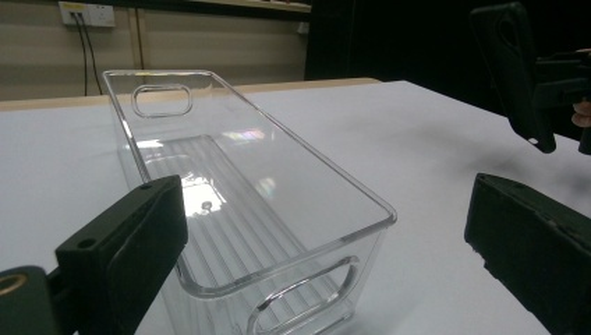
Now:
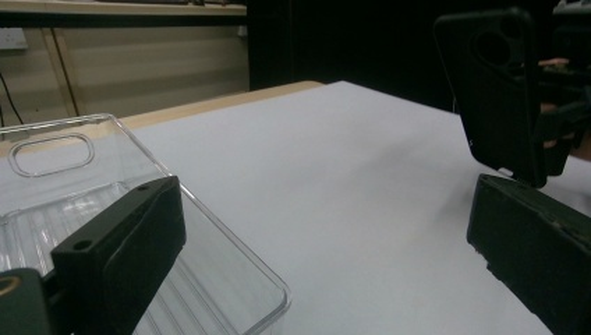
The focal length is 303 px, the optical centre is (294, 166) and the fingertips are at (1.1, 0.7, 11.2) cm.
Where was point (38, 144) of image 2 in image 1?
[153, 89]
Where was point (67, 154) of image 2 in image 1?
[172, 101]
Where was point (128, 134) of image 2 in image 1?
[230, 88]
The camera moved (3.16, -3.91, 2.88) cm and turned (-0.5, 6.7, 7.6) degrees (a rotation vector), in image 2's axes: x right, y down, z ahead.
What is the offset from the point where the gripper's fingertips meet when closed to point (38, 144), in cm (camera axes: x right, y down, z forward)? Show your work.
Same point in image 1: (153, 89)
Lens distortion: small
With the camera's turn undone = (153, 89) rotated by (0.5, -6.7, -7.6) degrees = (97, 104)
Parallax in x = 97 − 38 = 59 px
Pixels from centre = 97 − 294 = -197 px
Depth = (focal length × move right − pixels from centre × move ahead) / parallax = (303 × 3.16 − (-197) × 2.88) / 59 = (957.48 − (-567.36)) / 59 = 1524.84 / 59 = 25.8 cm
Right of the camera ≈ -22.1 cm
Down from the camera ≈ -1.9 cm
Offset = (right, down, depth) − fingertips = (-22.1, -1.9, 25.8) − (1.1, 0.7, 11.2) = (-23.2, -2.6, 14.6) cm
If I closed now, would that point be between the fingertips? no
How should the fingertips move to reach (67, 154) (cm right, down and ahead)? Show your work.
Same point in image 1: (172, 101)
Lens distortion: small
With the camera's turn undone = (172, 101) rotated by (0.5, -6.7, -7.6) degrees = (120, 115)
Parallax in x = 120 − 67 = 53 px
Pixels from centre = 120 − 294 = -174 px
Depth = (focal length × move right − pixels from centre × move ahead) / parallax = (303 × 3.16 − (-174) × 2.88) / 53 = (957.48 − (-501.12)) / 53 = 1458.6 / 53 = 27.5 cm
Right of the camera ≈ -20.9 cm
Down from the camera ≈ -1.1 cm
Offset = (right, down, depth) − fingertips = (-20.9, -1.1, 27.5) − (1.1, 0.7, 11.2) = (-22.0, -1.8, 16.3) cm
If I closed now, would that point be between the fingertips? no
